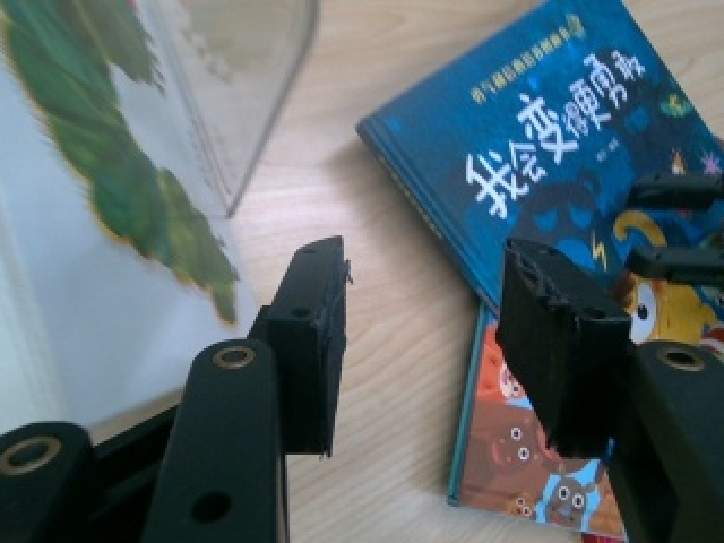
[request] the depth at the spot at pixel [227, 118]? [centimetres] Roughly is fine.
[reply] 22 cm
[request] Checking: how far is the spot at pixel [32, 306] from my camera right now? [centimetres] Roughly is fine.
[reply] 9 cm
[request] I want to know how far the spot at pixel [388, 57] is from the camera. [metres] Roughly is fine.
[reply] 0.27 m
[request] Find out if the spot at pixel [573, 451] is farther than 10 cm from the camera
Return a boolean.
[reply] false
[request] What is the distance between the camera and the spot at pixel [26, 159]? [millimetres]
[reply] 98 mm
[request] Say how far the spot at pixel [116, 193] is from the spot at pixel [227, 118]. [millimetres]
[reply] 108 mm
